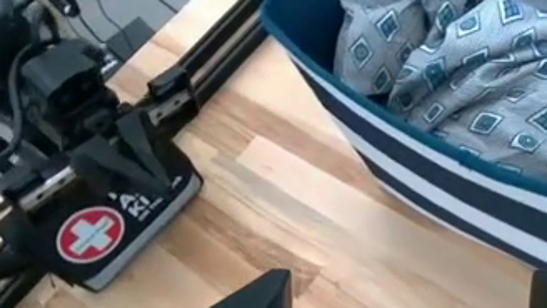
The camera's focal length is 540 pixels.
1. Please report the distance between the lens and the spot at pixel (427, 207).
48.7 cm
2. Range to the spot at pixel (376, 120)?
31.4 cm
3. Does the spot at pixel (479, 207) sit beyond the 20 cm mark from the camera? (yes/no)
yes
4. Measure how far the spot at pixel (154, 180) and the spot at pixel (376, 120) are from each other.
21.8 cm
